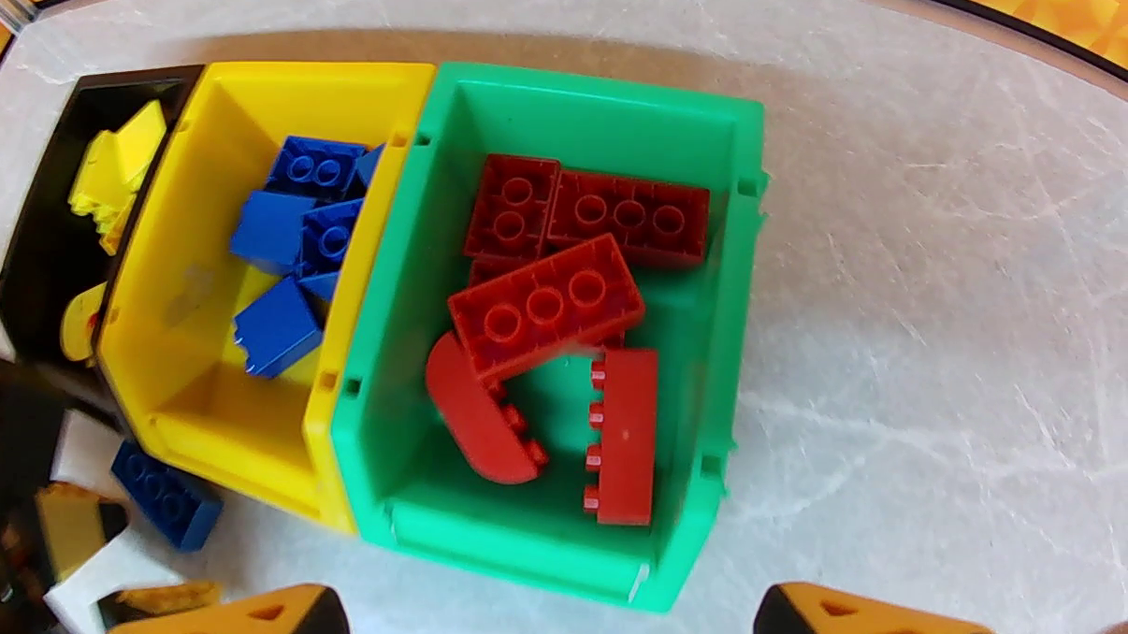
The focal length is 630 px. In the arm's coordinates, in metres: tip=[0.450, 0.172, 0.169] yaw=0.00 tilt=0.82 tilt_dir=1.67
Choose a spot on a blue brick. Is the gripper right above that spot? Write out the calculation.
Blue brick: at (178, 503)
Going straight down, the gripper lands at: (577, 548)
Offset right in the picture: about -0.191 m
Offset up in the picture: about 0.004 m
Picture right, in the arm's axes = (cos(yaw), sin(yaw)) = (cos(0.00), sin(0.00)) = (1.000, 0.000)
Picture up, in the arm's axes = (-sin(yaw), cos(yaw)) = (0.000, 1.000)
Move = offset right * picture right + offset up * picture up = -0.191 * (1.000, 0.000) + 0.004 * (0.000, 1.000) = (-0.191, 0.004) m
Goal = tip + move = (0.450, 0.172) + (-0.191, 0.004) = (0.259, 0.176) m
Length of the move = sqrt((-0.191)^2 + 0.004^2) = 0.191 m
Lined up (within 0.02 m)? 0.191 >= 0.02, so no
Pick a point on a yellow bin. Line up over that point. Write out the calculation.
Yellow bin: at (227, 151)
Going straight down, the gripper lands at: (577, 548)
Offset right in the picture: about -0.158 m
Offset up in the picture: about 0.166 m
Picture right, in the arm's axes = (cos(yaw), sin(yaw)) = (cos(0.00), sin(0.00)) = (1.000, 0.000)
Picture up, in the arm's axes = (-sin(yaw), cos(yaw)) = (0.000, 1.000)
Move = offset right * picture right + offset up * picture up = -0.158 * (1.000, 0.000) + 0.166 * (0.000, 1.000) = (-0.158, 0.166) m
Goal = tip + move = (0.450, 0.172) + (-0.158, 0.166) = (0.292, 0.338) m
Length of the move = sqrt((-0.158)^2 + 0.166^2) = 0.229 m
Already lined up (within 0.02 m)? 0.229 >= 0.02, so no
